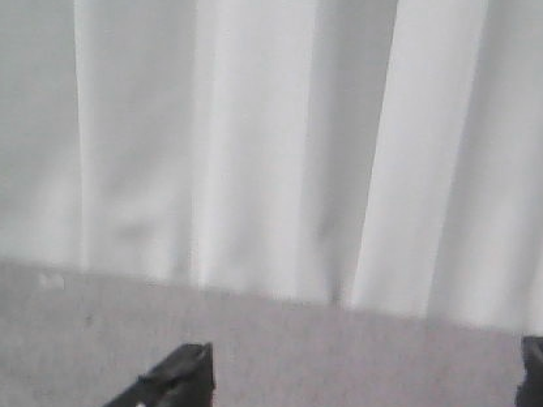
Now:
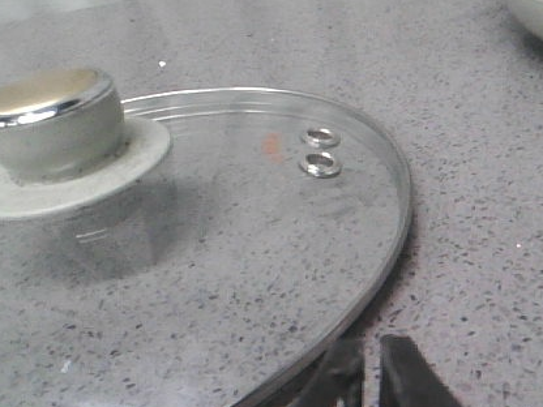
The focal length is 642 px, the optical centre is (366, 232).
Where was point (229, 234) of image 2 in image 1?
out of view
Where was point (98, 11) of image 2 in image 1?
[304, 309]
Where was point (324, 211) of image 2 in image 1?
out of view
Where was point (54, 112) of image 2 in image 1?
out of view
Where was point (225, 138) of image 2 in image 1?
out of view
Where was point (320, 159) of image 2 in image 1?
out of view
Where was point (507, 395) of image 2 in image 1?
out of view
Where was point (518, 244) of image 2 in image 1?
out of view
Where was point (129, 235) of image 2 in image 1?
out of view
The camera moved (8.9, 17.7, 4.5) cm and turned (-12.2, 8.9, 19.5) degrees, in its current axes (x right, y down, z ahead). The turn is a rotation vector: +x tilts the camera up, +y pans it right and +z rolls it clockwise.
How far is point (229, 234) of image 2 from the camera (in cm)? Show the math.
Match in image 1: out of view, so can't triangulate
Estimated depth ~ 25.0 cm
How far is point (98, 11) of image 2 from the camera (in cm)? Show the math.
Match in image 1: (304, 309)
Lens distortion: small
Without the rotation = (304, 309) rotated by (12.2, -8.9, -19.5) degrees = (210, 208)
Shift in y = 208 - 11 = 197 px
Pixels from centre = 208 - 232 = -24 px
Depth = (focal length * move down - pixels from centre * move ahead) / shift = (642 * 17.7 - (-24) * 4.5) / 197 = (11363.4 - (-108)) / 197 = 11471.4 / 197 = 58.2 cm
